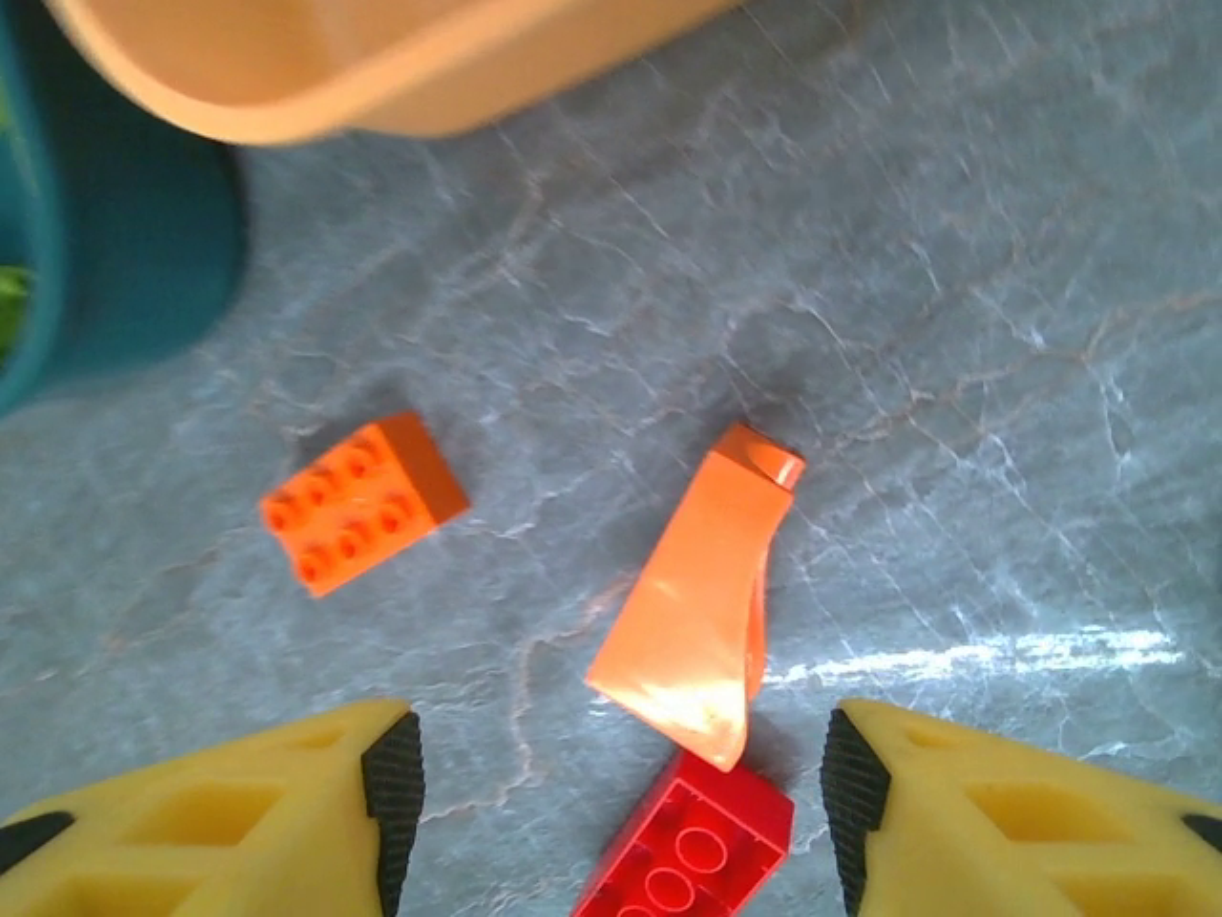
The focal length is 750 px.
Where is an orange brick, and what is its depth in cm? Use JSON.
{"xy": [379, 491], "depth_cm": 19.3}
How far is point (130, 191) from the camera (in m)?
0.165
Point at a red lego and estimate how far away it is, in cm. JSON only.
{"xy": [701, 841], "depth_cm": 18.4}
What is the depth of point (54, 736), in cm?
29.1
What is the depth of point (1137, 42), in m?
0.139
